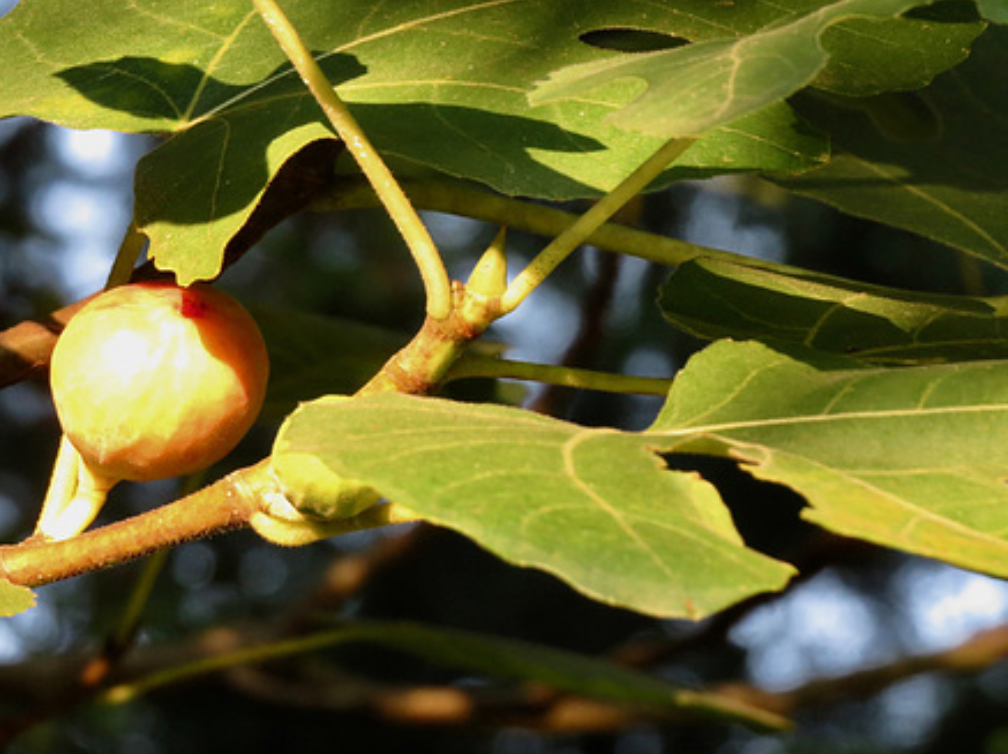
[INFO] distance camera to the ripe fig located at [148, 390]: 39.1 cm.
[INFO] sensor-to-leaf stalk located at [591, 222] distance: 37.5 cm.
[INFO] the spot at [333, 176]/the spot at [990, 531] closer to camera: The spot at [990, 531].
[INFO] depth reading for the sunlit leaf located at [430, 51]: 43.7 cm.
[INFO] camera depth of the spot at [573, 5]: 44.1 cm.
[INFO] the spot at [185, 317] z-depth: 39.5 cm.
[INFO] Euclidean the ripe fig located at [148, 390]–the sunlit leaf located at [430, 51]: 9.5 cm.
